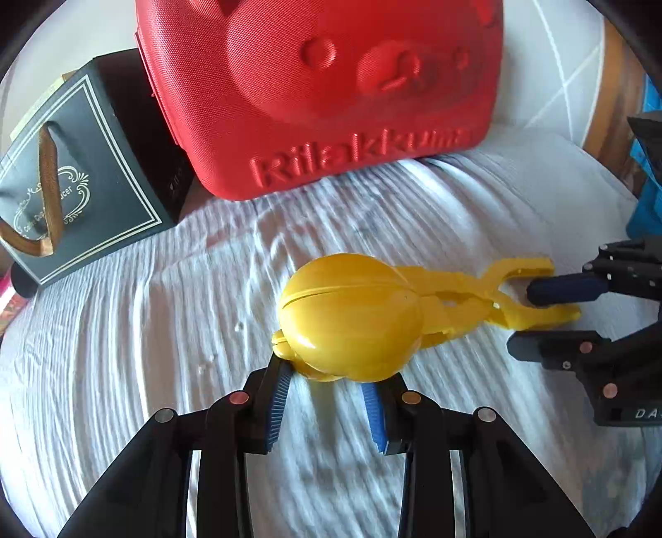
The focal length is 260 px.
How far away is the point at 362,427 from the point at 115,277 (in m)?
0.260

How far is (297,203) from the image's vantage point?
208 mm

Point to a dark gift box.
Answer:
(83,174)

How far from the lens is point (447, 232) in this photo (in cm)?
18.0

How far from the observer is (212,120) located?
113 millimetres

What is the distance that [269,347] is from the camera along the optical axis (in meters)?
0.144

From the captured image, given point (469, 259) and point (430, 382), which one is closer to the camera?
point (430, 382)

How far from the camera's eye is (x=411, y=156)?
0.192 meters

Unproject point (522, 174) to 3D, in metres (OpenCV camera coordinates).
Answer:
(0.250, -0.138, 0.232)

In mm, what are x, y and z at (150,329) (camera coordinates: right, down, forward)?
(-135, 36, 161)

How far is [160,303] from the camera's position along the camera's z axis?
0.172 m

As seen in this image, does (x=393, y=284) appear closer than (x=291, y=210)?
Yes

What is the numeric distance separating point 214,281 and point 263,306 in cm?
4.8

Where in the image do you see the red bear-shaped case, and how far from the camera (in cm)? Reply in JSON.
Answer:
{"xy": [331, 91], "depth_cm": 11.6}

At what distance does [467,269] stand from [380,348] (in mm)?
122

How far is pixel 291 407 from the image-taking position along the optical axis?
0.126 metres

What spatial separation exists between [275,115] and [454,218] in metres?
0.157

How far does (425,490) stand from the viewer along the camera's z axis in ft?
0.139

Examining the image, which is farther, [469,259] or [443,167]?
[443,167]
